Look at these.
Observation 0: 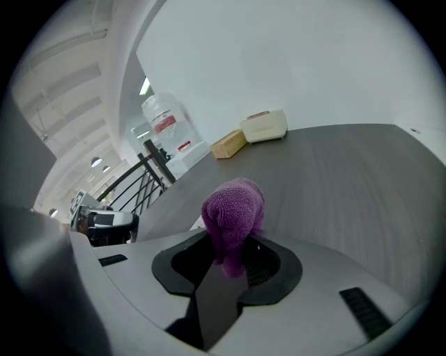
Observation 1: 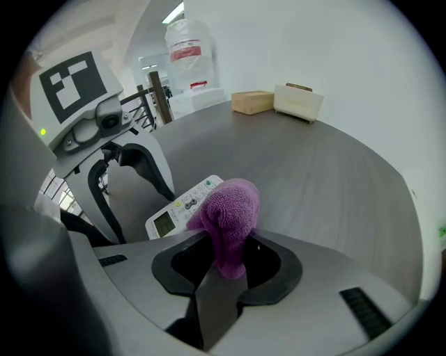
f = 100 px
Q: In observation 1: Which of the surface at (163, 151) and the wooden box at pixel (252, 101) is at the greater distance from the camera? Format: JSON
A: {"estimate": "wooden box at pixel (252, 101)"}
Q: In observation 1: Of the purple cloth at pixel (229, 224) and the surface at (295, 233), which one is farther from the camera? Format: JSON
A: {"estimate": "surface at (295, 233)"}
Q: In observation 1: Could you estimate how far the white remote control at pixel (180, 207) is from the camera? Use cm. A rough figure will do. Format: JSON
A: {"estimate_cm": 14}
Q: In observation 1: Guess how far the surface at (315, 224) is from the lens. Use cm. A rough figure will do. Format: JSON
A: {"estimate_cm": 12}
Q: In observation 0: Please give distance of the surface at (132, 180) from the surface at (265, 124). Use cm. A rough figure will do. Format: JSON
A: {"estimate_cm": 284}
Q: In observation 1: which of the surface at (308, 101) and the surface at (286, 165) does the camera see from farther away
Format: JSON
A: {"estimate": "surface at (308, 101)"}
